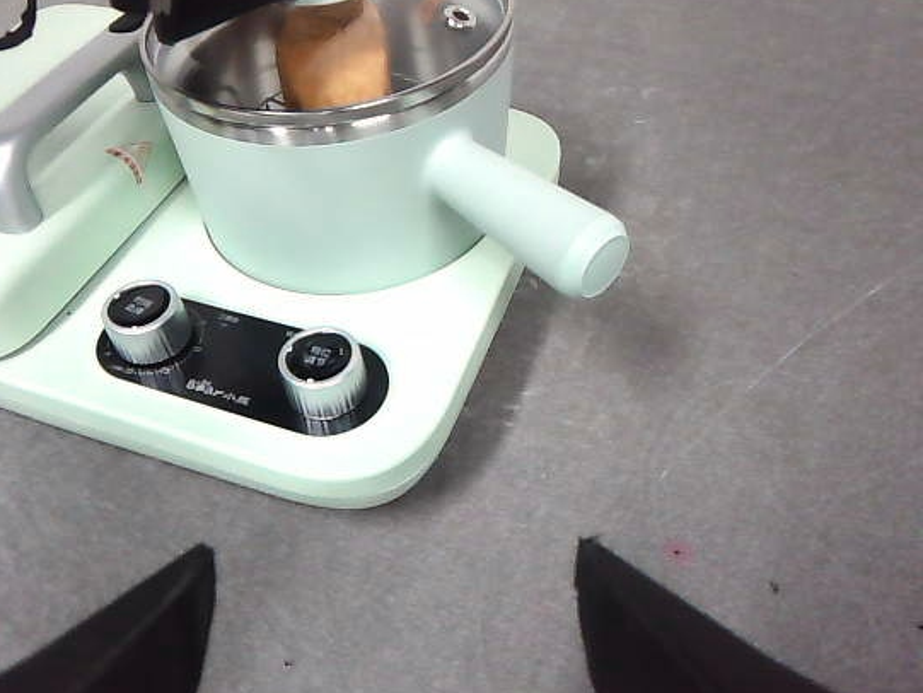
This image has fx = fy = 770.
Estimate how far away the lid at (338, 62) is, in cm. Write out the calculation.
Physical span: about 14.3 cm
Edges: (164, 103), (508, 23)
Apparent span = sqrt((508 - 164)^2 + (103 - 23)^2) = 353 px
Depth = focal length * physical span / apparent span = 770 * 14.3 / 353 = 31.2 cm
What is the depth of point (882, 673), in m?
0.278
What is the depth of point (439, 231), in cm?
33.7
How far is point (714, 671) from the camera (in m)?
0.081
